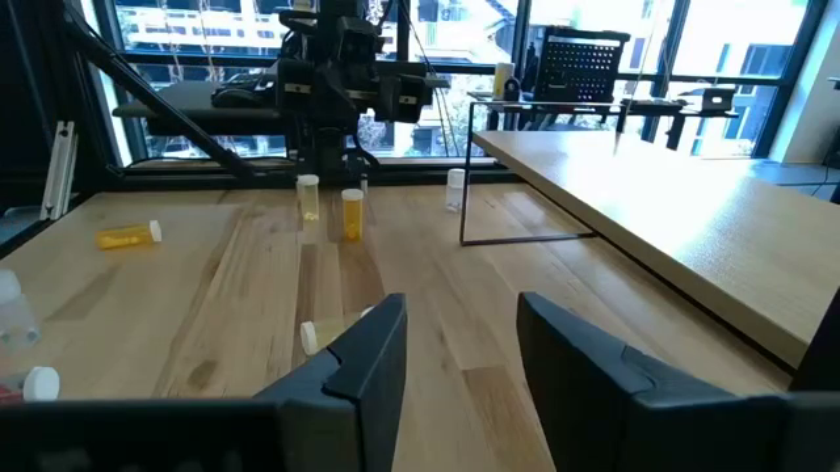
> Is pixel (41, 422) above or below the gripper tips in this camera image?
Below.
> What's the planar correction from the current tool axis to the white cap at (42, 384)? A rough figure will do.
Left by 27 cm, then down by 14 cm.
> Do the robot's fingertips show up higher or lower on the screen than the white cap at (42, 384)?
Higher.
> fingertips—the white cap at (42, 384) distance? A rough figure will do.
33 cm.
